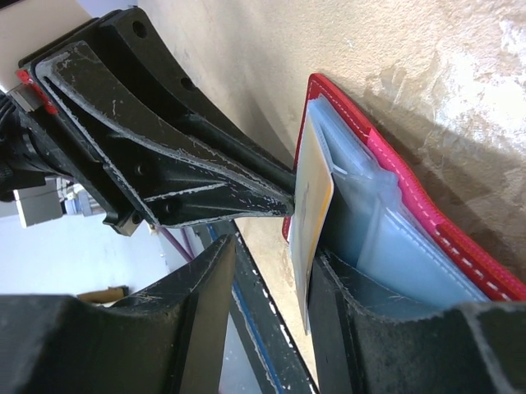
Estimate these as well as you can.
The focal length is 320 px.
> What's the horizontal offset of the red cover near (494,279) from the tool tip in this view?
2.3 in to the right
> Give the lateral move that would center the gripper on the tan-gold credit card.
0.7 in to the right
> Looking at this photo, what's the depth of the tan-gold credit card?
4.9 in
